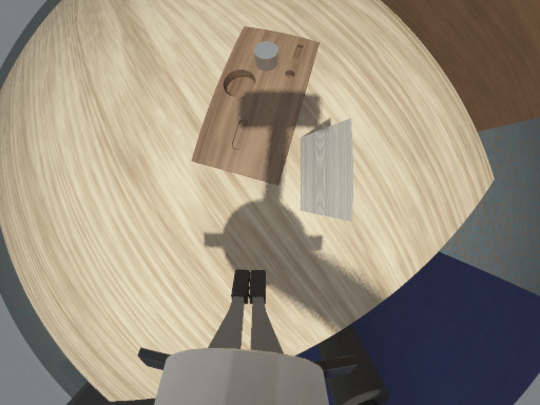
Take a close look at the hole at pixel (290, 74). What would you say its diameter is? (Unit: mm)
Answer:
9
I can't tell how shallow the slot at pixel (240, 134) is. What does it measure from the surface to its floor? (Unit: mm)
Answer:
4
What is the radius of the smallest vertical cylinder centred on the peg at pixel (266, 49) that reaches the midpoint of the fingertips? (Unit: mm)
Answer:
177
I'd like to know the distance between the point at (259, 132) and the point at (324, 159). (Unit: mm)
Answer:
59
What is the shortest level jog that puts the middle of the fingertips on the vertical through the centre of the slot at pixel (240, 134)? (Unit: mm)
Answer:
105
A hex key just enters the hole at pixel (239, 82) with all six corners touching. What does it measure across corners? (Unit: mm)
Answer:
30
